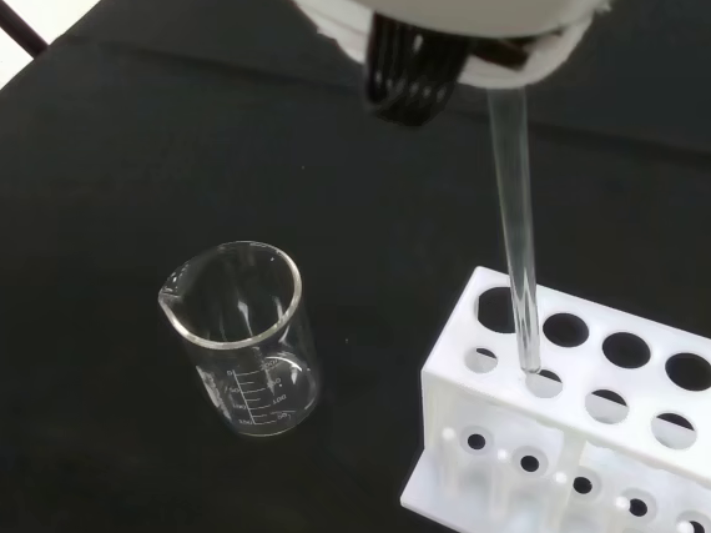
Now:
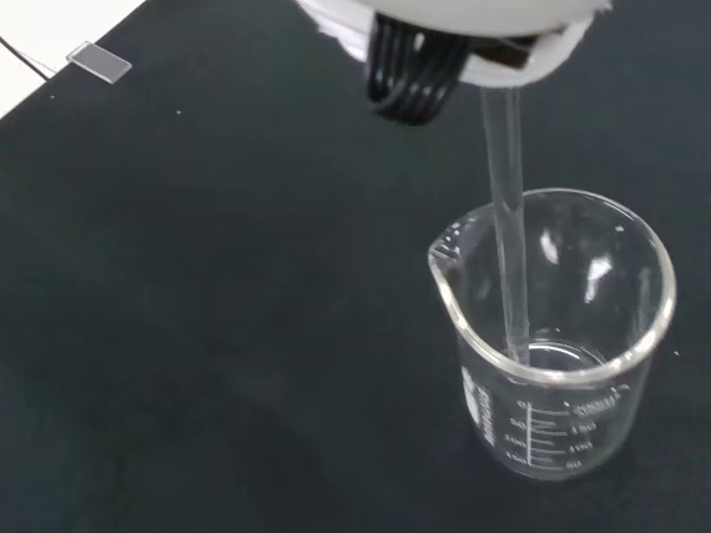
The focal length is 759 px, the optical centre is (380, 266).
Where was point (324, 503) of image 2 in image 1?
[120, 491]
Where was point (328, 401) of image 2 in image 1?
[114, 425]
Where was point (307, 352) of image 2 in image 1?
[93, 396]
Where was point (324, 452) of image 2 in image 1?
[116, 458]
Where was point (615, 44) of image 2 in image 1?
[290, 151]
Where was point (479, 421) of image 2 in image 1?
[218, 404]
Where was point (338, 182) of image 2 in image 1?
[102, 274]
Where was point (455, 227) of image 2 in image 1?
[173, 276]
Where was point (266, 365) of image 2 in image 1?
[62, 412]
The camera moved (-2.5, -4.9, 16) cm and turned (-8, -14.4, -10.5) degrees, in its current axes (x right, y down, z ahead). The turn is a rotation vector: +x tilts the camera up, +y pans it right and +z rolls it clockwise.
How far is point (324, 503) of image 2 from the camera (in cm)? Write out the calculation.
Match in image 1: (120, 491)
Lens distortion: small
Corrected for the turn = (120, 491) rotated by (8, 14.4, 10.5) degrees = (300, 341)
Disparity in y = 341 - 503 = -162 px
Pixels from centre = 341 - 266 = 75 px
Depth = (focal length · move down - pixels from centre · move ahead) / disparity = (759 · (-4.9) - 75 · 16) / (-162) = (-3719.1 - 1200) / (-162) = -4919.1 / (-162) = 30.4 cm
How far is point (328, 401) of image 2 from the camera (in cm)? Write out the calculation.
Match in image 1: (114, 425)
Lens distortion: small
Corrected for the turn = (114, 425) rotated by (8, 14.4, 10.5) degrees = (303, 281)
Disparity in y = 281 - 401 = -120 px
Pixels from centre = 281 - 266 = 15 px
Depth = (focal length · move down - pixels from centre · move ahead) / disparity = (759 · (-4.9) - 15 · 16) / (-120) = (-3719.1 - 240) / (-120) = -3959.1 / (-120) = 33.0 cm
